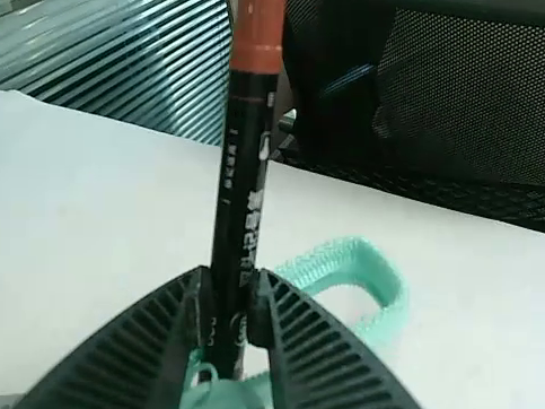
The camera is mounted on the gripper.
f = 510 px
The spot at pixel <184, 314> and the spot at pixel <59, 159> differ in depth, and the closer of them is the spot at pixel <184, 314>.
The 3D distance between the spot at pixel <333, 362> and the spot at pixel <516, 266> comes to thirty-seven centimetres.
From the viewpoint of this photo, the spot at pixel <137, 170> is fifty-four centimetres away.
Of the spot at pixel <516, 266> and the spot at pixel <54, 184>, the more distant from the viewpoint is the spot at pixel <54, 184>.
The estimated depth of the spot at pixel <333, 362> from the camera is ten centimetres.
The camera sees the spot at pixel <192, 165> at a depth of fifty-four centimetres.
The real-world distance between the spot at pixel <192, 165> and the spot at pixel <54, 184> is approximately fifteen centimetres.
